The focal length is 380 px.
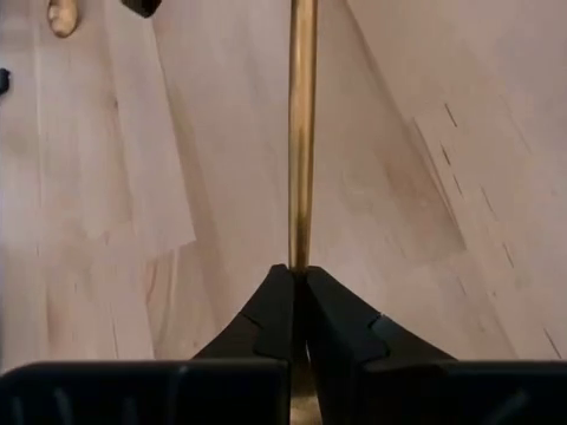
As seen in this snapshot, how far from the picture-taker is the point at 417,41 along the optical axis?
0.691 ft

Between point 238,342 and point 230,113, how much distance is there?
20.7 centimetres

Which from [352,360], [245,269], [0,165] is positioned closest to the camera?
[352,360]

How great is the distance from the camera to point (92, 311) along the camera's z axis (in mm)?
256

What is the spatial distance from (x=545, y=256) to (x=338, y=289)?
0.124 meters

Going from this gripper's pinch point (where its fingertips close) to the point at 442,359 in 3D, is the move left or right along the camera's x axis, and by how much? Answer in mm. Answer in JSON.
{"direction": "right", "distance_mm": 19}

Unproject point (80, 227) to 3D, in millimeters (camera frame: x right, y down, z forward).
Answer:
(-152, 11, 280)

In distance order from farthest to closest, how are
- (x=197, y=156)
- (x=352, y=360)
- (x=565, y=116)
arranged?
(x=197, y=156), (x=565, y=116), (x=352, y=360)

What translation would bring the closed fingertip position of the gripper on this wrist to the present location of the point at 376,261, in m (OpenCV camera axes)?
(0.040, 0.005, 0.082)

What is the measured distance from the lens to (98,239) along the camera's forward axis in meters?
0.270

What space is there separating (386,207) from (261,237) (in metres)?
0.071

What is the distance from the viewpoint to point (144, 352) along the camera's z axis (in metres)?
0.232

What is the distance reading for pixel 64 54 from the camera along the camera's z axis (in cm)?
34.2

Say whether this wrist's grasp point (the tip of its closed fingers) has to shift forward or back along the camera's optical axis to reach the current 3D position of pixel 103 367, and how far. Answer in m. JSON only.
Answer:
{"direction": "back", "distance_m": 0.076}

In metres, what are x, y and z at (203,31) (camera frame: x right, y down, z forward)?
(-0.058, -0.132, 0.277)

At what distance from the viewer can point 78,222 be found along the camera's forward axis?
282mm

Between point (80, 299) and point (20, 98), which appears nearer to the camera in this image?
point (80, 299)

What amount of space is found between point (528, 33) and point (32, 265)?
35.7 cm

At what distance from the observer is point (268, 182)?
0.741 feet

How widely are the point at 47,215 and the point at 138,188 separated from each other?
96 millimetres

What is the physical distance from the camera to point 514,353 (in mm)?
161

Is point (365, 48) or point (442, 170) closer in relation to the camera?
point (442, 170)

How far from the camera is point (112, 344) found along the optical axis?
9.56 inches

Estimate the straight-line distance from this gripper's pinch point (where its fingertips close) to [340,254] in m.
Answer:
0.093

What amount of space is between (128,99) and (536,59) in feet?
0.867

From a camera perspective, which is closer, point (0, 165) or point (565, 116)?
point (565, 116)

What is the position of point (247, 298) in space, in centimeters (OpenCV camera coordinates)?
(-2.0, 4.8, 21.4)
